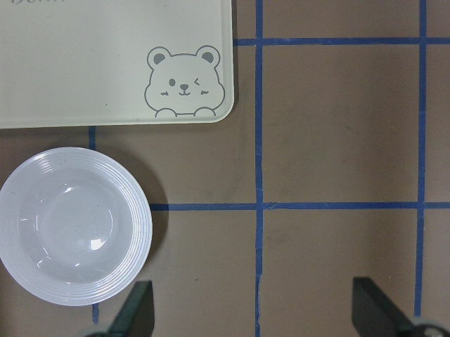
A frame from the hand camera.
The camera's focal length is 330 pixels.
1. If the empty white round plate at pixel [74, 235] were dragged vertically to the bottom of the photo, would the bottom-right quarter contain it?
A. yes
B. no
B
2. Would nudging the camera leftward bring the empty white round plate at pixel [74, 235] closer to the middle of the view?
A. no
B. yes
B
